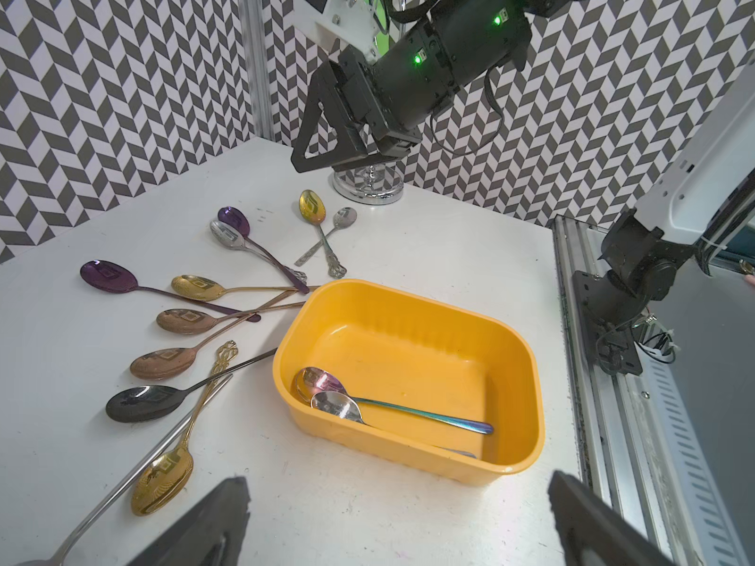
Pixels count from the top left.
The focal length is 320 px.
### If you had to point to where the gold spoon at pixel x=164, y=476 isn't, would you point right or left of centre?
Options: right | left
right

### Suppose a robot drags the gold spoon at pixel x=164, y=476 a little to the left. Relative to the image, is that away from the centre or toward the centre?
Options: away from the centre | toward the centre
away from the centre

